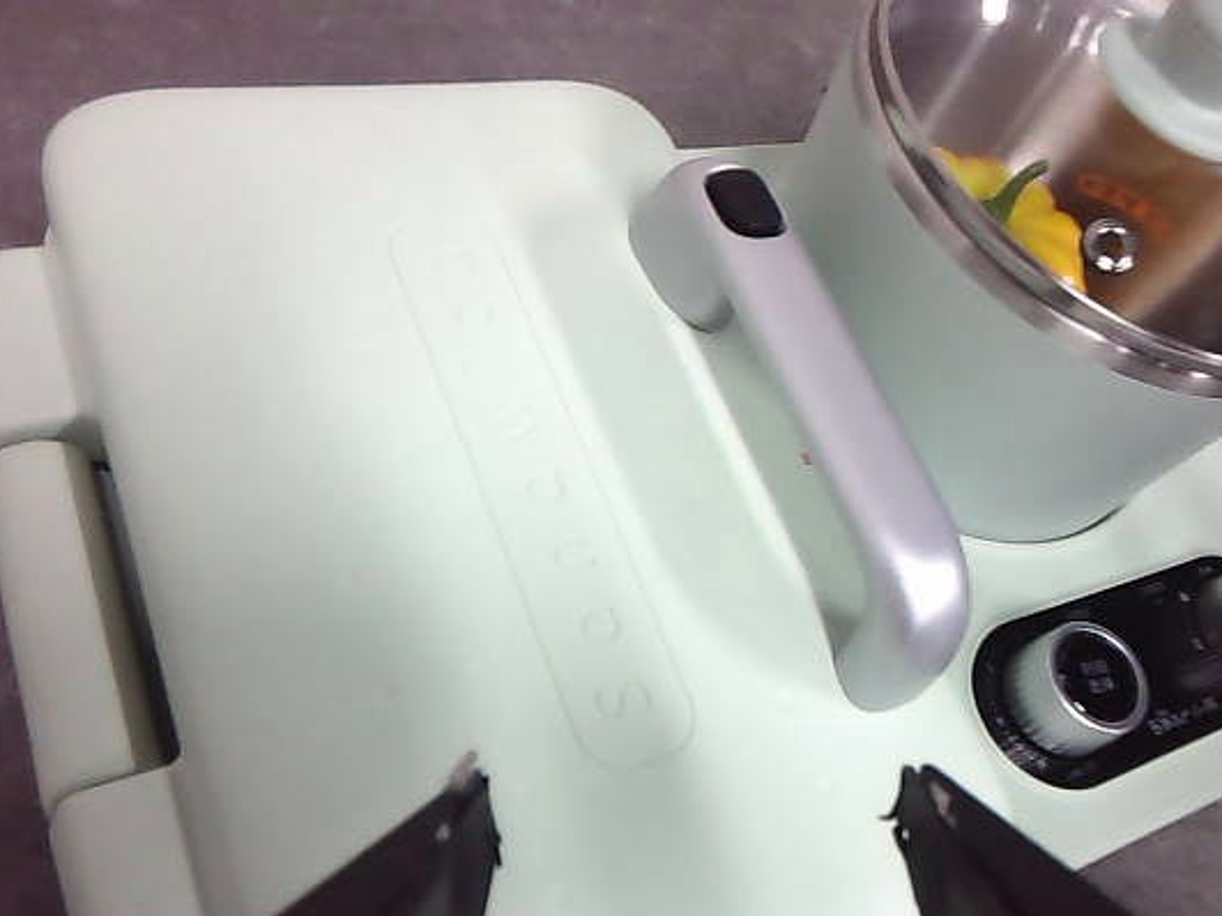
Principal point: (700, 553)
1. Express the location of the lid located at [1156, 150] relative to the camera as a 3D vector in cm, with the axes being x right, y down, z forward.
(11.7, -10.4, 27.0)
2. Where in 3D space is the knob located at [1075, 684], relative to the camera? Use the camera axes x right, y down, z forward and give the answer in cm.
(10.1, 3.5, 28.1)
